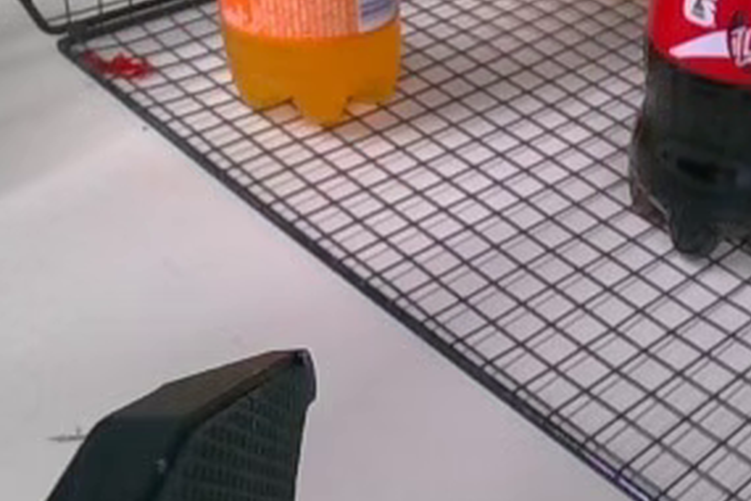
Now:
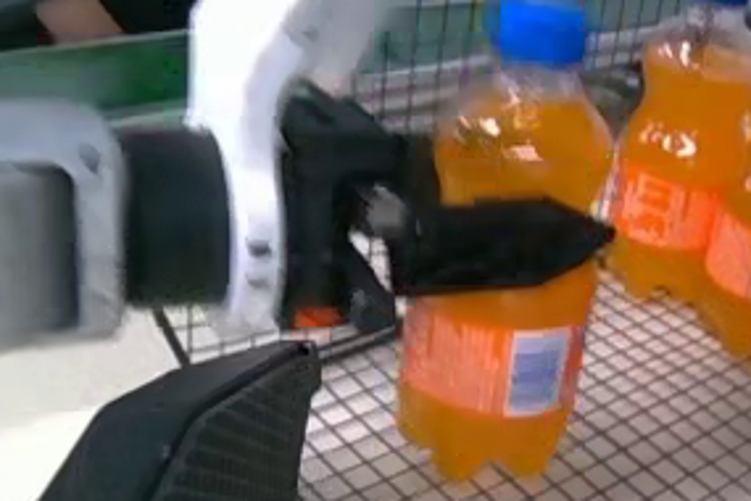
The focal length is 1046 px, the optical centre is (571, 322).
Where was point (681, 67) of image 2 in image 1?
out of view
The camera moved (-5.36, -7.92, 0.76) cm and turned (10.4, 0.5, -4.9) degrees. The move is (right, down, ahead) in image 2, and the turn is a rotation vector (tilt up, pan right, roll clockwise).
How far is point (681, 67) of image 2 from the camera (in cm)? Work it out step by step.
Match in image 1: out of view, so can't triangulate
Depth ≈ 46.5 cm
